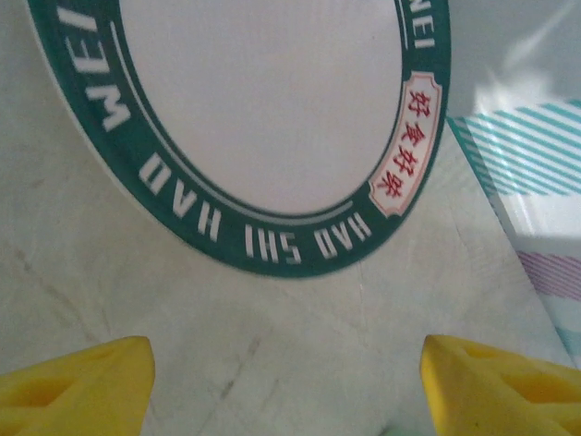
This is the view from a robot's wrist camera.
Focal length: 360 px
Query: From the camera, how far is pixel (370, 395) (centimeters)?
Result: I'd estimate 19.8cm.
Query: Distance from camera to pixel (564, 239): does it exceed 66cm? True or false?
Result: False
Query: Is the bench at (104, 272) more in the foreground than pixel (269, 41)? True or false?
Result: True
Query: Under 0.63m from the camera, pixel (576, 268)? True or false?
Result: True
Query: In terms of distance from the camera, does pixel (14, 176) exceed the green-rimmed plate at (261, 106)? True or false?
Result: False
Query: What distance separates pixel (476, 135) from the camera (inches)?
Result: I'd say 10.0in.
